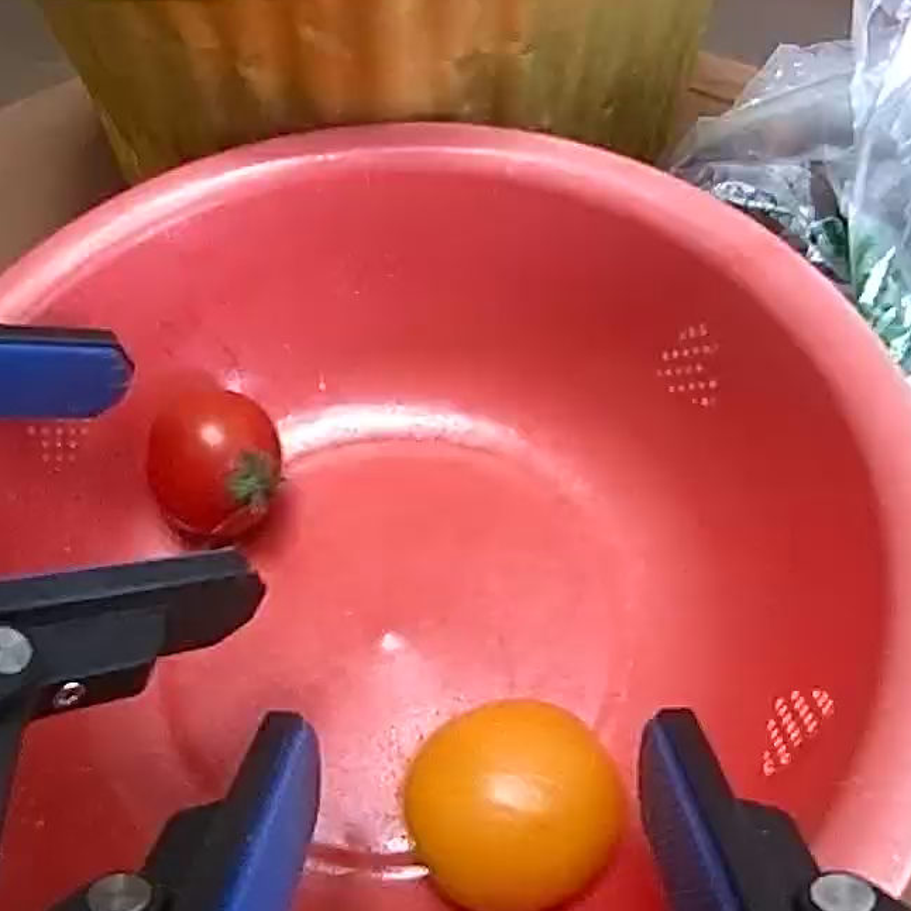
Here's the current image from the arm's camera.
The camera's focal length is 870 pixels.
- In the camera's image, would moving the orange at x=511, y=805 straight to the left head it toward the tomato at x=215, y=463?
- yes
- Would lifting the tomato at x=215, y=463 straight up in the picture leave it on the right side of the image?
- no
